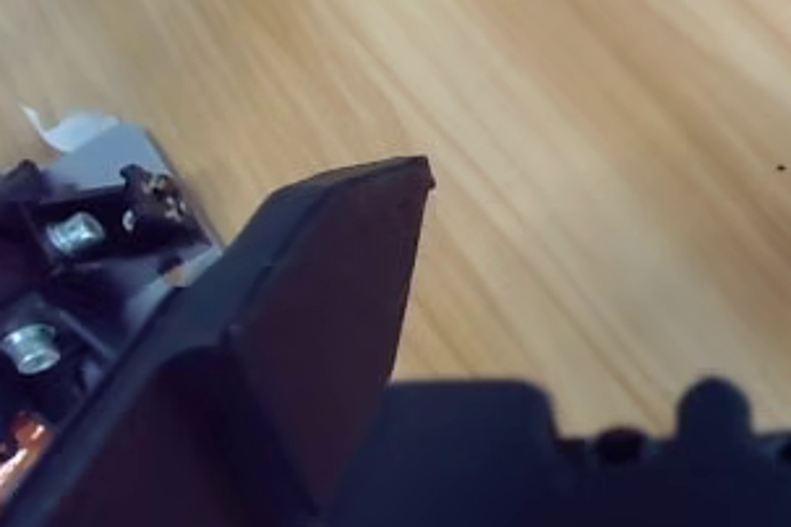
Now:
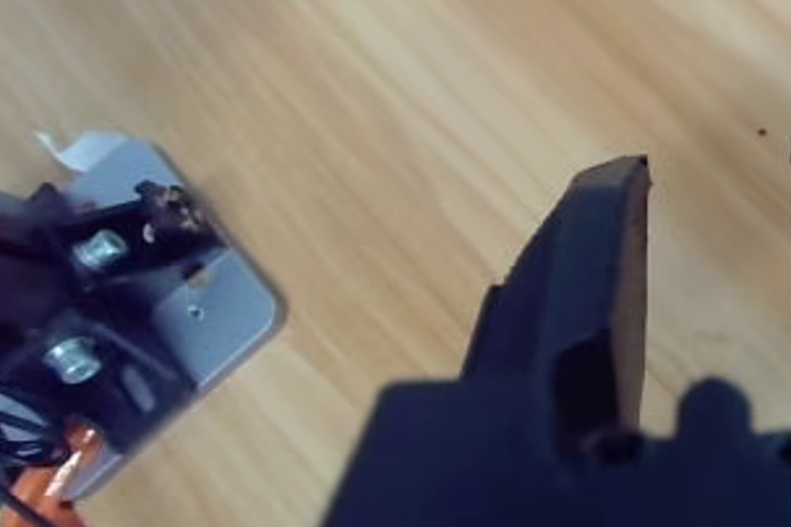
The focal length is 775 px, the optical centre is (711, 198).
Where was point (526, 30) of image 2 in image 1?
[545, 44]
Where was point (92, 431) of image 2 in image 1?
[42, 428]
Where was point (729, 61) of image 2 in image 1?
[752, 93]
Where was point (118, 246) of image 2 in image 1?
[95, 231]
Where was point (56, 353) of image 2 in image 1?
[14, 339]
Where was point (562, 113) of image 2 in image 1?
[575, 132]
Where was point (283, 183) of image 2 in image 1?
[276, 181]
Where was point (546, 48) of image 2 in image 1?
[565, 65]
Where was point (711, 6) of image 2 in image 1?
[737, 36]
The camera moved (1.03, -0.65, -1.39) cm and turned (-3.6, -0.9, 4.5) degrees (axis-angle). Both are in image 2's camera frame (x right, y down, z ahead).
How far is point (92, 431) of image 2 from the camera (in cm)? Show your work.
Same point in image 1: (42, 428)
Lens distortion: too large to triangulate
Estimated depth ≈ 29.1 cm
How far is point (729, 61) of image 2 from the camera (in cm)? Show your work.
Same point in image 1: (752, 93)
Lens distortion: small
With the camera's turn undone = (752, 93) rotated by (3.6, 0.9, -4.5) degrees = (754, 39)
Disparity in x = 754 − 729 = 25 px
Pixels from centre = 754 − 711 = 43 px
Depth = (focal length × move right − pixels from centre × move ahead) / disparity = (775 × 1.03 − 43 × (-1.39)) / 25 = (798.25 − (-59.77)) / 25 = 858.02 / 25 = 34.3 cm
